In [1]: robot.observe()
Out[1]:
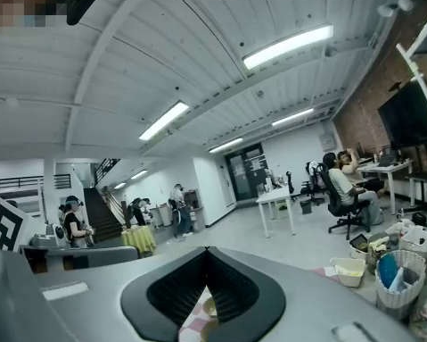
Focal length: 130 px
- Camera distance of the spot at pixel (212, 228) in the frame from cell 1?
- roughly 12.9 ft
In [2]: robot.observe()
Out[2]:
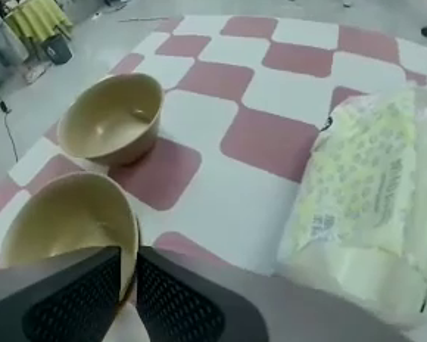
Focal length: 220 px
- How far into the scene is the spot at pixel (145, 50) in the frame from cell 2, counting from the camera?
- roughly 1.1 ft
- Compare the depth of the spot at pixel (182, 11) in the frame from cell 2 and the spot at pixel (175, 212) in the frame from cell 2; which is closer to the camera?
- the spot at pixel (175, 212) in the frame from cell 2
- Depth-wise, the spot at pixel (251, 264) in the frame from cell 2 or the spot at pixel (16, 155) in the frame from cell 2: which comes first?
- the spot at pixel (251, 264) in the frame from cell 2
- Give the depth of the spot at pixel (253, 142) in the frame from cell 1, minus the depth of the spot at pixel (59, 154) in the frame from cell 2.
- 16.1 ft
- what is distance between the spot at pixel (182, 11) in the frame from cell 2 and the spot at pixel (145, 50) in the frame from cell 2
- roughly 7.1 ft
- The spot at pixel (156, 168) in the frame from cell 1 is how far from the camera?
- roughly 16.6 ft
